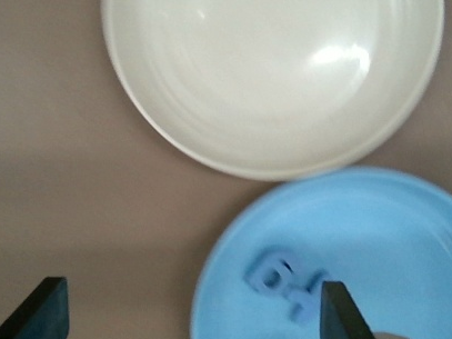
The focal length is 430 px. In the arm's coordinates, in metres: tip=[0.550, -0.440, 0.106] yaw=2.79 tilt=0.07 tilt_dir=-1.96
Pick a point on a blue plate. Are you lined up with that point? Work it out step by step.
Blue plate: pixel (424, 271)
Where the gripper would land: (206, 232)
Gap right in the picture ~ 0.137 m
Gap up in the picture ~ -0.027 m
Picture right, in the arm's axes = (cos(yaw), sin(yaw)) = (cos(2.79), sin(2.79)) = (-0.939, 0.344)
Picture up, in the arm's axes = (-sin(yaw), cos(yaw)) = (-0.344, -0.939)
Move = gap right * picture right + gap up * picture up = 0.137 * (-0.939, 0.344) + (-0.027) * (-0.344, -0.939) = (-0.119, 0.072) m
New position = tip + move = (0.550, -0.440) + (-0.119, 0.072) = (0.431, -0.368) m
Distance to move = sqrt((-0.119)**2 + 0.072**2) = 0.139 m
Lined up (within 0.02 m)? 0.139 >= 0.02, so no
